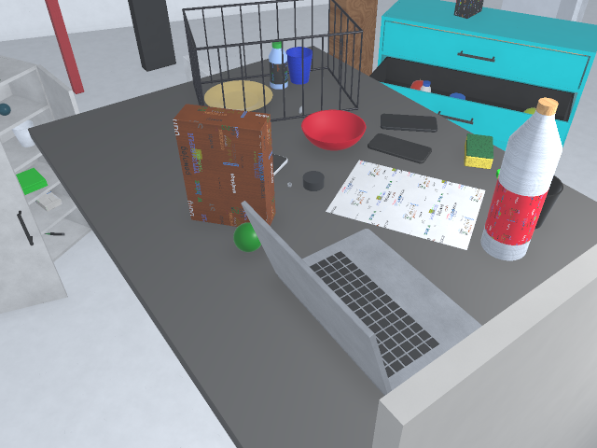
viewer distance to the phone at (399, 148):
1.31 m
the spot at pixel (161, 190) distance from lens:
1.21 m
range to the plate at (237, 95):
1.53 m
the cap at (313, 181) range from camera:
1.19 m
